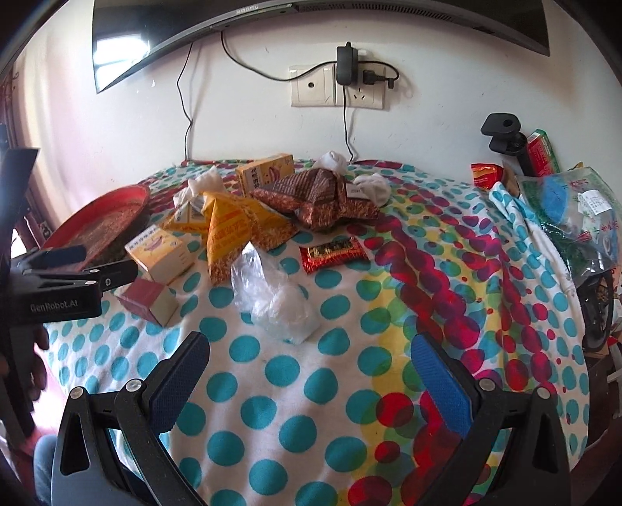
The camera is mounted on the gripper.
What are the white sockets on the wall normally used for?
They are normally used to supply electrical power to plugged-in devices.
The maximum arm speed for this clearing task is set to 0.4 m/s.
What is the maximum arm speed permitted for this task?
0.4 m/s
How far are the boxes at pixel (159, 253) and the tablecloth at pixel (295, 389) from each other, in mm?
182 millimeters
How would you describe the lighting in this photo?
Soft and somewhat dim indoor light
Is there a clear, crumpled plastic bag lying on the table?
Yes, a clear, crumpled plastic bag is lying on the table.
